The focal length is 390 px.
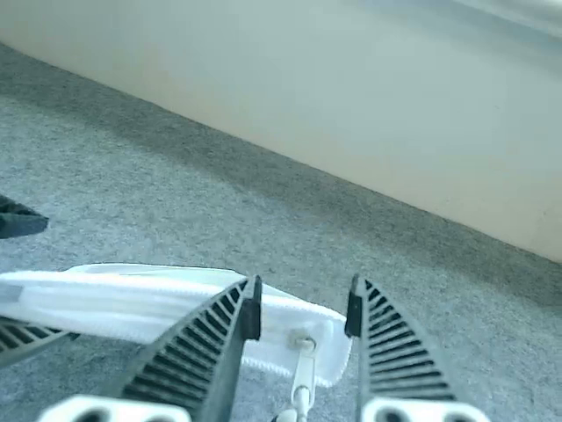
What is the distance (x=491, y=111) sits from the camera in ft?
1.476

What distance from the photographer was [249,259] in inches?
14.93

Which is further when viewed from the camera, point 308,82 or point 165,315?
point 308,82

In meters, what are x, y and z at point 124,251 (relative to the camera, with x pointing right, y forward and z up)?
(-0.148, 0.351, -0.036)

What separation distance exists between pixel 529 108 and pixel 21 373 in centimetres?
52.1

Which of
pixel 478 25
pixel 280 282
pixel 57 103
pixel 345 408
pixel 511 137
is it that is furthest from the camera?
pixel 57 103

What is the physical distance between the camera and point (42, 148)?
435 mm

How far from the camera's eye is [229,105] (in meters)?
0.534

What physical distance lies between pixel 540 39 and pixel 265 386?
1.376 feet

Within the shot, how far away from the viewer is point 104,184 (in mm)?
414

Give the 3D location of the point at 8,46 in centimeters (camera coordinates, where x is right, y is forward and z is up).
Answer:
(-41.8, 58.0, 24.4)

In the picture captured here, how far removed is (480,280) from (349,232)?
0.513 ft

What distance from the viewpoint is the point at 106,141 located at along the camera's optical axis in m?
0.474

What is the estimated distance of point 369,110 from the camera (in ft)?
1.592

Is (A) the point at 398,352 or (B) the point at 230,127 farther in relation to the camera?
(B) the point at 230,127

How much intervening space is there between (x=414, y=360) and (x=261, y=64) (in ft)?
1.516

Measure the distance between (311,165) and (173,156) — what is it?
0.183 m

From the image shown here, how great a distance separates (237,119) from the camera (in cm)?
54.1

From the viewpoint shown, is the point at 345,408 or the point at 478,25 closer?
the point at 345,408

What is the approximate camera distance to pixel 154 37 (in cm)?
50.7

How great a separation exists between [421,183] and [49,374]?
0.441 meters

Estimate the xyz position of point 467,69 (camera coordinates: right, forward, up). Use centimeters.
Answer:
(19.2, 43.3, 15.4)

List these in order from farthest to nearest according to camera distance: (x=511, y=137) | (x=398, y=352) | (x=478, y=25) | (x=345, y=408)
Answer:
(x=511, y=137), (x=478, y=25), (x=345, y=408), (x=398, y=352)
